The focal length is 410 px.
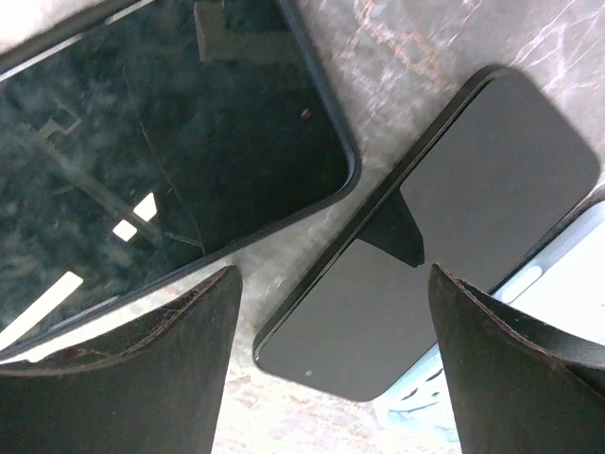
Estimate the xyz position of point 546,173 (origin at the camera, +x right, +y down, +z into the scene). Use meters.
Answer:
(0.092, -0.020, 0.145)

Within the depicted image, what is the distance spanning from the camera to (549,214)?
0.515 feet

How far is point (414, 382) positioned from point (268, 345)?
0.083 metres

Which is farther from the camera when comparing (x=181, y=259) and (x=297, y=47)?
(x=181, y=259)

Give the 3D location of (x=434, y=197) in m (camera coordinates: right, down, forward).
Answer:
(0.048, -0.011, 0.144)

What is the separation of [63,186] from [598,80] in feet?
0.581

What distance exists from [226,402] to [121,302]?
80 mm

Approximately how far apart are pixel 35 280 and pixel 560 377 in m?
0.148

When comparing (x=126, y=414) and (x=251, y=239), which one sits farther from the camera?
(x=251, y=239)

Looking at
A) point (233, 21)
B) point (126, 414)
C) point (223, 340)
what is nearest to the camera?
point (126, 414)

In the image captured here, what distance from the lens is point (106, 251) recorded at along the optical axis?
137mm

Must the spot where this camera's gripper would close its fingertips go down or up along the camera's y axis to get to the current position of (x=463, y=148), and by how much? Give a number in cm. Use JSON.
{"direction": "up", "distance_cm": 4.5}

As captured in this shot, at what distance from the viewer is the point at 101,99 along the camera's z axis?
4.49 inches

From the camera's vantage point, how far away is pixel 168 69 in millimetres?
112

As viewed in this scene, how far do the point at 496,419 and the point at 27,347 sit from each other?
154 millimetres

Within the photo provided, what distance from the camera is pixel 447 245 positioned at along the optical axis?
0.157 meters

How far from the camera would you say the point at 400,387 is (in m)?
0.199

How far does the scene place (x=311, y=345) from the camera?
17.2cm

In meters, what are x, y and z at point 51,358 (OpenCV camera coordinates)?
(-0.044, 0.023, 0.076)

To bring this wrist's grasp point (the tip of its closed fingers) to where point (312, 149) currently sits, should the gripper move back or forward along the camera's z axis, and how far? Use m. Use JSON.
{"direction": "back", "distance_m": 0.021}

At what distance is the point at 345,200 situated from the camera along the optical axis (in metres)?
0.146

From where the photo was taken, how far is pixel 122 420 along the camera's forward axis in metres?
0.071

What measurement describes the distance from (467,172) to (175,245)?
0.338 feet

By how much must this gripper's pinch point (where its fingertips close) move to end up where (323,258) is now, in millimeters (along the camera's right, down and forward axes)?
(-3, -6, 7)

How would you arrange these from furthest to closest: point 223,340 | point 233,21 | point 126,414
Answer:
point 223,340 → point 233,21 → point 126,414

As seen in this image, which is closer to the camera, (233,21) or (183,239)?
(233,21)

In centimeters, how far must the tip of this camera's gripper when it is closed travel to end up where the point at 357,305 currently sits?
2.4
